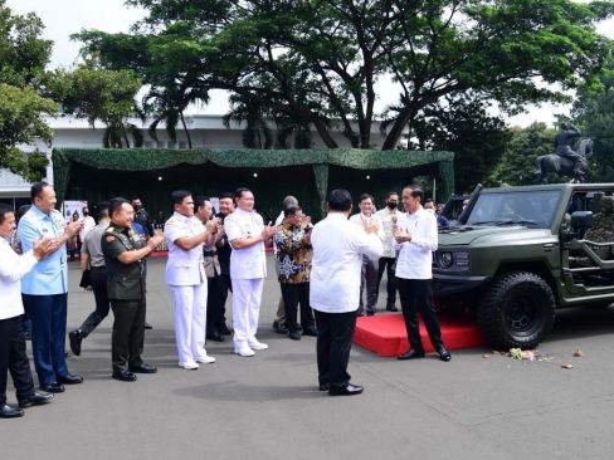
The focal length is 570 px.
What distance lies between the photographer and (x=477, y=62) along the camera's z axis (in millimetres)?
23804

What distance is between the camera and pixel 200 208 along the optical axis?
6.89 meters

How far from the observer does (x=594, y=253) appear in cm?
656

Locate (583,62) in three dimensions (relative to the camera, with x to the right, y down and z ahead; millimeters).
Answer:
(11832, -7201, 24021)

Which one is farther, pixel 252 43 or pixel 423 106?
pixel 423 106

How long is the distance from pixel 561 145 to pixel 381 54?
14.7 meters

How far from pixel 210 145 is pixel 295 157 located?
1275cm

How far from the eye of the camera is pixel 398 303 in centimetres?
978

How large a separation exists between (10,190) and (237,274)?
105 feet

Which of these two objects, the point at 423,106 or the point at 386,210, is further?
the point at 423,106

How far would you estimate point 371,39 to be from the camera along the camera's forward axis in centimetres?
2588

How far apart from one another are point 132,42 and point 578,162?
62.1 ft

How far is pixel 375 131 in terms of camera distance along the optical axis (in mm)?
33799

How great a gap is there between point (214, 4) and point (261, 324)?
20140 mm

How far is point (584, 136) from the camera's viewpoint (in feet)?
155

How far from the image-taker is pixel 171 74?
24.4 metres

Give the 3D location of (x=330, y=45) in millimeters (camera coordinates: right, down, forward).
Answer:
(1043, -8193, 25512)

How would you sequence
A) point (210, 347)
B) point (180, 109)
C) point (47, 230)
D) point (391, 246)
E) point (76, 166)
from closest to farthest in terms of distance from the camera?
point (47, 230) → point (210, 347) → point (391, 246) → point (76, 166) → point (180, 109)

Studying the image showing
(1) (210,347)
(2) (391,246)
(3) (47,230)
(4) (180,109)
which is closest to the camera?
(3) (47,230)

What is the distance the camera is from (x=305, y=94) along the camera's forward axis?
28640mm

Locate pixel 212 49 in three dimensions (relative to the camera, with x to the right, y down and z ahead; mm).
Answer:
(-3642, -6950, 22339)

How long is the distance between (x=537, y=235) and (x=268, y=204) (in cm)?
2144

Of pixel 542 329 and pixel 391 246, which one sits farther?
pixel 391 246
